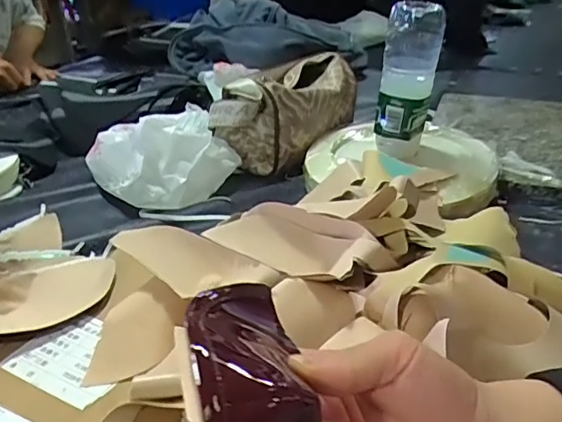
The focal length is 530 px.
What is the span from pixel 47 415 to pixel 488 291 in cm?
34.4

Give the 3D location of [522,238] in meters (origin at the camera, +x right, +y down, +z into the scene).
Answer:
(0.270, 0.031, 0.598)

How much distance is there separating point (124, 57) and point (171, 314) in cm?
97.5

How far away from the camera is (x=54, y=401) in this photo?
40.0 cm

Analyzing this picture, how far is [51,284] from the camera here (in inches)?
19.60

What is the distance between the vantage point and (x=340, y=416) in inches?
10.10

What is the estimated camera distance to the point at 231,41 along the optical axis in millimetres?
1016

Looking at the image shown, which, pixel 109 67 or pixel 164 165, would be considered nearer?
pixel 164 165

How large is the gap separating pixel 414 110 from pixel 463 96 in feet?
1.351

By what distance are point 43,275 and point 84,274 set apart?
36 millimetres

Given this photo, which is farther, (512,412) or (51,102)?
(51,102)

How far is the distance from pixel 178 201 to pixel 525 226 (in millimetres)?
402

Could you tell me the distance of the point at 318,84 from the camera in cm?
74.4

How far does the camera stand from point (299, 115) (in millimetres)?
716

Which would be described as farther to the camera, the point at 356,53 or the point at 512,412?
the point at 356,53

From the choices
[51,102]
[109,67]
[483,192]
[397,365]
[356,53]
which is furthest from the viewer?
[109,67]

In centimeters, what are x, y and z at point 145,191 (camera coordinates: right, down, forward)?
(-15.9, -2.3, 62.5)

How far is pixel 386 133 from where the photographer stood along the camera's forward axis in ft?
2.105

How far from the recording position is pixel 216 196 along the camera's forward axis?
0.639 m

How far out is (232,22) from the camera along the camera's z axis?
1.042 meters

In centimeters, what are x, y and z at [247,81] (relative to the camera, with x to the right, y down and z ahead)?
(-4.2, -16.2, 66.9)

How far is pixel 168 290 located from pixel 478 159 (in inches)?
16.93

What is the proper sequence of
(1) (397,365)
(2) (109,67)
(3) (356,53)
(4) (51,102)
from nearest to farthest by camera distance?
(1) (397,365)
(4) (51,102)
(3) (356,53)
(2) (109,67)
